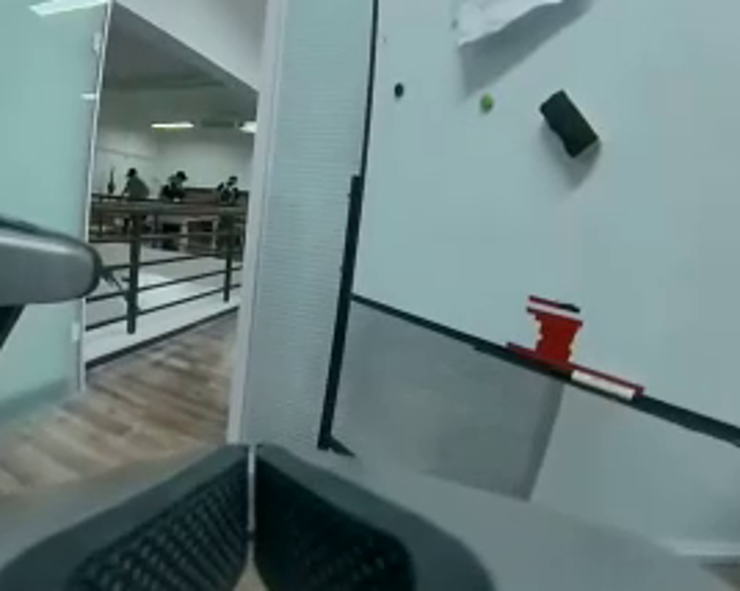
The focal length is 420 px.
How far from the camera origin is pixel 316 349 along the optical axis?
1.360 meters

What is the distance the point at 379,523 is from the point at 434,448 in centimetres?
139.1

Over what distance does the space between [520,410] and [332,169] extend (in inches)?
36.89

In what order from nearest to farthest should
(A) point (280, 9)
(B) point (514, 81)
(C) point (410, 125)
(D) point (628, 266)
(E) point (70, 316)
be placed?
(D) point (628, 266)
(B) point (514, 81)
(C) point (410, 125)
(A) point (280, 9)
(E) point (70, 316)

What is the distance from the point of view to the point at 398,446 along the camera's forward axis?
1398 mm

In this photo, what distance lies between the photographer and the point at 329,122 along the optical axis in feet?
4.067

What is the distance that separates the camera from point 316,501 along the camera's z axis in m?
0.088

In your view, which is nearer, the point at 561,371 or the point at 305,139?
the point at 561,371

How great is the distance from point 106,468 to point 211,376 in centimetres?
95.2

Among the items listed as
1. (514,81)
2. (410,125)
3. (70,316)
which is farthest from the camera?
(70,316)

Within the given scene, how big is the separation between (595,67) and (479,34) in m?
0.228

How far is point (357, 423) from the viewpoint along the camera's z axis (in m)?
1.411

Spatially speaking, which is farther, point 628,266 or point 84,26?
point 84,26

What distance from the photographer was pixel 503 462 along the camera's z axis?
133.2cm

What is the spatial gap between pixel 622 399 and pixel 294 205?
102.4 centimetres

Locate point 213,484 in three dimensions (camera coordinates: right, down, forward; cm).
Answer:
(-3.5, 4.6, 9.1)

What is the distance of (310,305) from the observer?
52.66 inches

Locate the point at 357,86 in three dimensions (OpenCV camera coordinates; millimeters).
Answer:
(-16, -645, 1213)

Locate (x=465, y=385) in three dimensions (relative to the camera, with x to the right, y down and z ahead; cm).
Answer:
(29.7, 27.6, 132.4)

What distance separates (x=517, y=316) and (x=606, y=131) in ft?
1.069

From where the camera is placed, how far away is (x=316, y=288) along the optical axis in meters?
1.326

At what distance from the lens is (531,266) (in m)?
0.712
